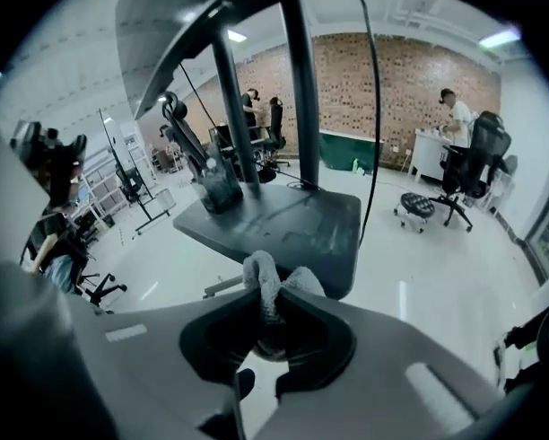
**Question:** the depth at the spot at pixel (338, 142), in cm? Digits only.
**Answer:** 190.3

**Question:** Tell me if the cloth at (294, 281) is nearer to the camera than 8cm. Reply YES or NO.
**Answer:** NO

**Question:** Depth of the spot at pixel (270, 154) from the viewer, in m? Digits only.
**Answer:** 2.436

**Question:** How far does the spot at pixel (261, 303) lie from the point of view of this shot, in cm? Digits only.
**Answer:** 9.2

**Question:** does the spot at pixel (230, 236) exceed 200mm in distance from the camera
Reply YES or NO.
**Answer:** YES

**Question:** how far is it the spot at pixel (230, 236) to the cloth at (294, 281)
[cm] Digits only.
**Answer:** 17.4

